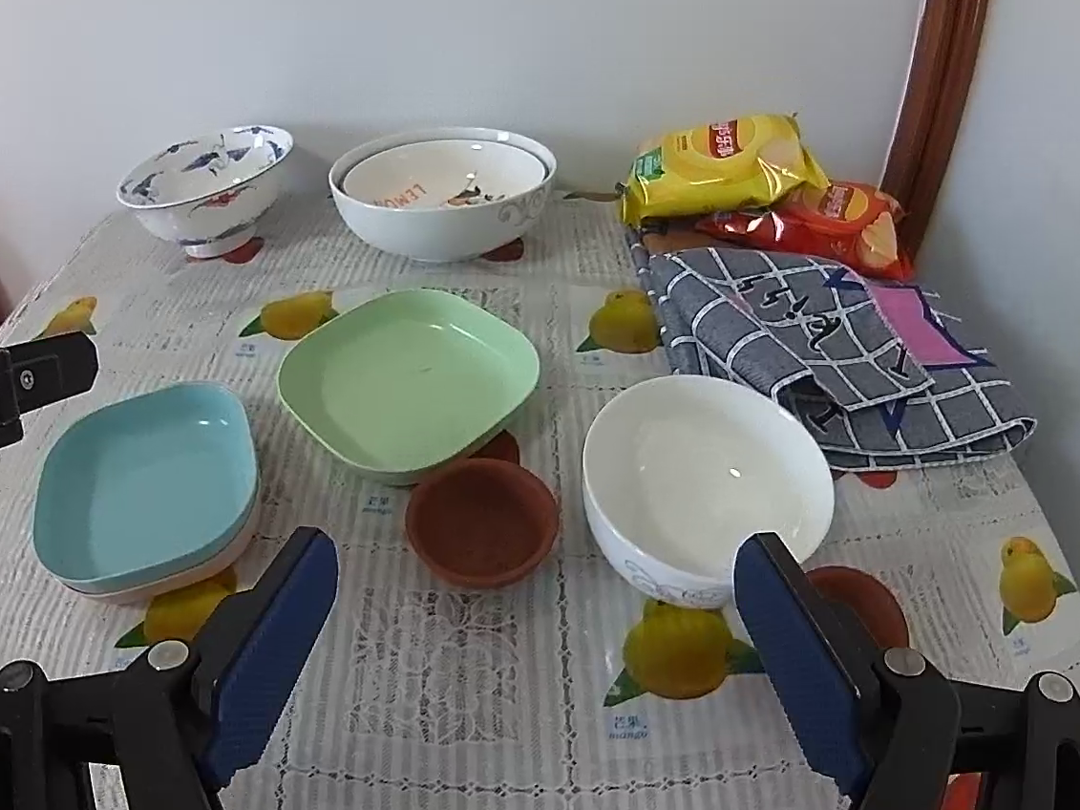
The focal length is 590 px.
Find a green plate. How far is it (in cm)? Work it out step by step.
Position in the image: (405, 382)
Edges: (320, 442), (498, 318)
Apparent size = sqrt((498 - 320)^2 + (442 - 318)^2) = 217 px
Real size: about 14.0 cm
Depth = focal length * real size / apparent size = 590 * 14.0 / 217 = 38.1 cm
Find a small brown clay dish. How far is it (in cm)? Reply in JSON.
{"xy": [484, 521], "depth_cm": 29.2}
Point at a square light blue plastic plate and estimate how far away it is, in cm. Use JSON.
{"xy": [144, 490], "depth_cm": 28.9}
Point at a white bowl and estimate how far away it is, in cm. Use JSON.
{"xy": [691, 464], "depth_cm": 30.1}
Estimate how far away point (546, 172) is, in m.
0.48
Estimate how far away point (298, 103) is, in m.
0.53
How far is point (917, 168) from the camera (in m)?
0.56
